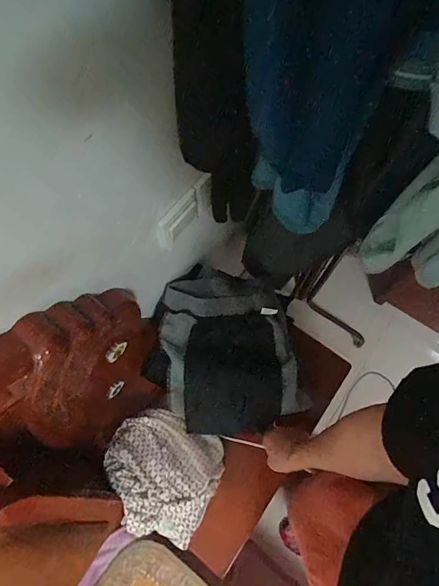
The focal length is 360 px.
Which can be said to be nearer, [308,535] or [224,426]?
[308,535]

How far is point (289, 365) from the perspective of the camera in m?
0.711

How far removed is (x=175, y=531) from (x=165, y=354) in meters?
0.325

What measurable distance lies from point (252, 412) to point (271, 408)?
3.7 centimetres

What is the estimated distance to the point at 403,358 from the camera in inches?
56.53

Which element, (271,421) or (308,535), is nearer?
(308,535)

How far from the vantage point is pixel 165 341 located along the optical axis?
2.324 feet

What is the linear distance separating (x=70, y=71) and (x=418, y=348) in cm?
145.9

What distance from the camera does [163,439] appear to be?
2.228ft

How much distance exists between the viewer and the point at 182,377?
0.696 m

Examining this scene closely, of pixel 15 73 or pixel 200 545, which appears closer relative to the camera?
pixel 15 73

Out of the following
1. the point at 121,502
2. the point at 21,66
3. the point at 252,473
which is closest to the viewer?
the point at 21,66

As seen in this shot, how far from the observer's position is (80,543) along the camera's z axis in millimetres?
576

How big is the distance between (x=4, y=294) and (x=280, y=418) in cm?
59.1

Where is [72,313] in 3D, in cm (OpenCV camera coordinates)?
(-18.8, 2.6, 46.2)

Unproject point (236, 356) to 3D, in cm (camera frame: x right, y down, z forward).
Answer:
(3.4, 12.4, 71.0)

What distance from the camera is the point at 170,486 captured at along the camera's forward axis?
647 millimetres

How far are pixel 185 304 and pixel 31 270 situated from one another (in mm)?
304

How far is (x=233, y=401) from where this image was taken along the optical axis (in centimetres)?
70.2

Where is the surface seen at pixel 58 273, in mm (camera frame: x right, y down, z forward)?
(-320, -39, 715)

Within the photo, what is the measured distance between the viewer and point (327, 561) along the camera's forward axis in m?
0.487

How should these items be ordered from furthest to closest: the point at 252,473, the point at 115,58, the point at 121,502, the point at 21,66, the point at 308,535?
the point at 252,473
the point at 121,502
the point at 308,535
the point at 21,66
the point at 115,58

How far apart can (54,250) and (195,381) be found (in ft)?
1.212
